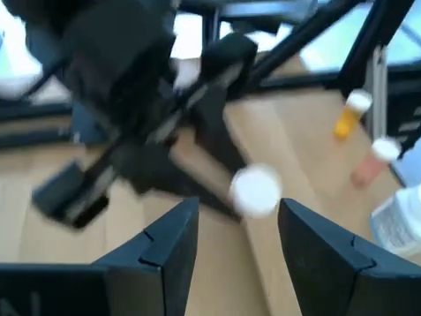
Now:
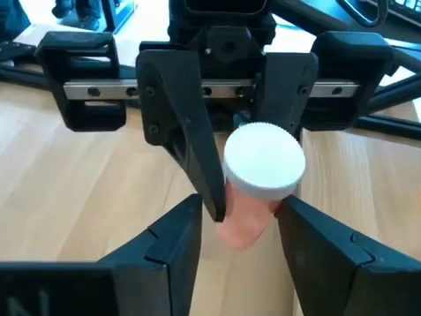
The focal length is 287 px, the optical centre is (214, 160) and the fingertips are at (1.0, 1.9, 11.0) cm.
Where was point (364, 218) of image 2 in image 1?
[293, 172]
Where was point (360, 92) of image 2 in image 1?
[245, 71]
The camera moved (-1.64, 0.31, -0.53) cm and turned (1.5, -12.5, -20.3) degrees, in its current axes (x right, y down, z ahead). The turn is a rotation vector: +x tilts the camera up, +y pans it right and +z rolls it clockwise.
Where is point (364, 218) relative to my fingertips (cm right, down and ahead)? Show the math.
In image 1: (293, 172)
Lens distortion: small, but the parallax is too slight for a reliable depth
Depth: about 32.0 cm
Right of the camera: about 17.0 cm
Down from the camera: about 6.5 cm
Offset = (right, down, depth) - fingertips = (17.0, 6.5, 32.0) - (1.0, 1.9, 11.0) = (16.0, 4.6, 21.0) cm
If I closed now, would that point be between the fingertips? no
